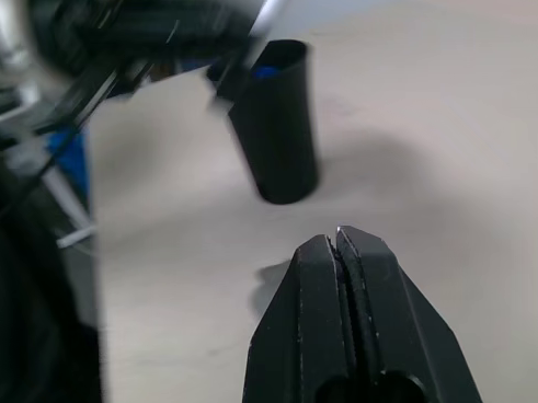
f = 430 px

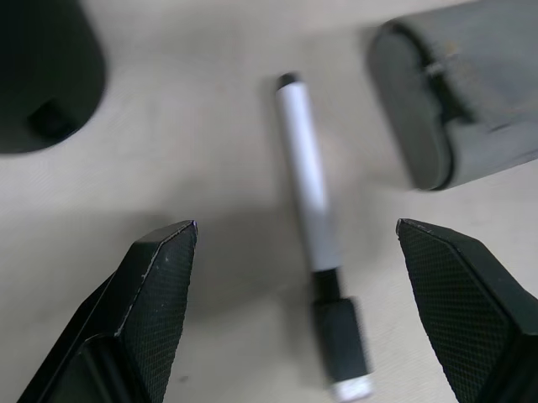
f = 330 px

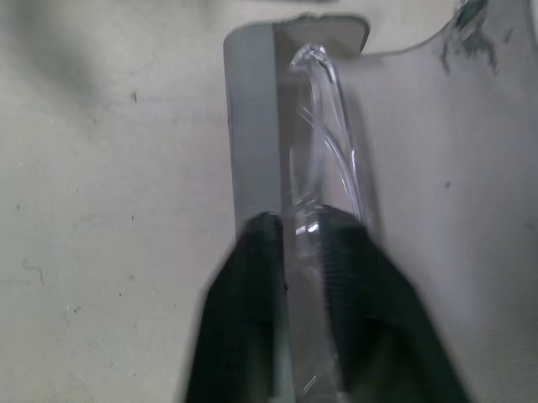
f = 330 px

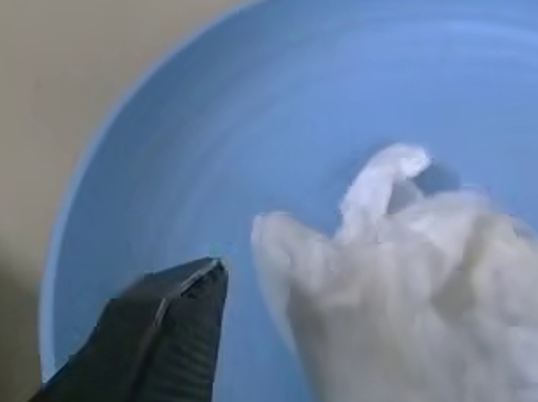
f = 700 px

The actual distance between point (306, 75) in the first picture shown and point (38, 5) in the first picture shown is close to 0.173 m.
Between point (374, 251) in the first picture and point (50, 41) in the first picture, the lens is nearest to point (374, 251) in the first picture.
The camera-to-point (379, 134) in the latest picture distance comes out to 0.187 m.
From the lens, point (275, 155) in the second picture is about 0.119 m away.
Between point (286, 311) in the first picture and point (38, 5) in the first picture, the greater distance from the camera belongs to point (38, 5) in the first picture.
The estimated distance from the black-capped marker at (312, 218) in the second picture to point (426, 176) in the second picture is 0.044 m.
